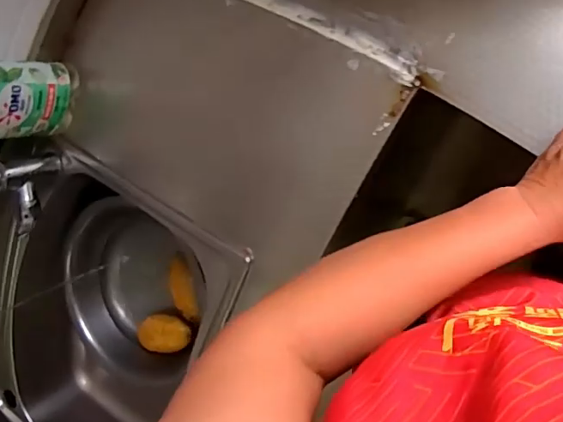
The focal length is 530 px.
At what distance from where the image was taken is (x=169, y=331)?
0.90m

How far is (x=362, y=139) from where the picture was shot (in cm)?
56.8

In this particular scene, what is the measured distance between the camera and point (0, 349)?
2.952ft

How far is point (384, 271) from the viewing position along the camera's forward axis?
0.34 m

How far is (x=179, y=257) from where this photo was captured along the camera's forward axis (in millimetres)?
852

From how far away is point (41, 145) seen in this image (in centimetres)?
76.6

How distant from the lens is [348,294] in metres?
0.33

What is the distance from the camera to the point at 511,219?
37.3cm
